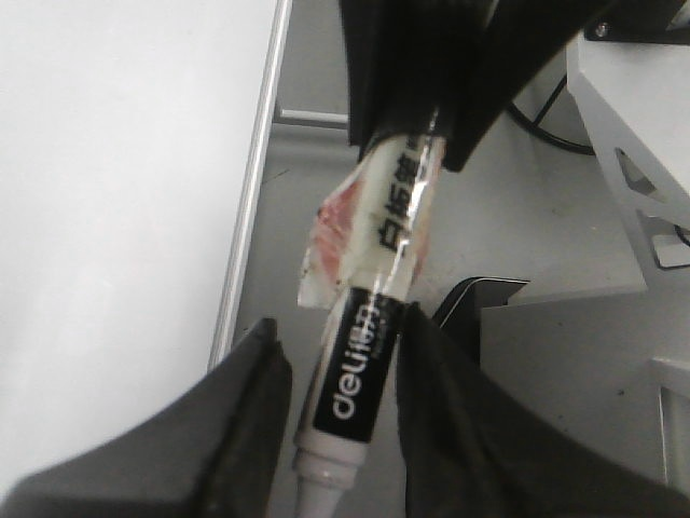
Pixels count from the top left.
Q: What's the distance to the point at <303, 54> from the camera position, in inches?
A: 49.7 in
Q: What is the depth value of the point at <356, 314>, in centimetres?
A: 11.2 cm
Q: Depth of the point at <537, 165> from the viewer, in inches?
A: 47.7 in
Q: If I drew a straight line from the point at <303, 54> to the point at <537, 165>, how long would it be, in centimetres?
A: 60.5 cm
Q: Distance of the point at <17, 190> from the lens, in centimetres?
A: 28.0 cm
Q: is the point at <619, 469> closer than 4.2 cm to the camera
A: no
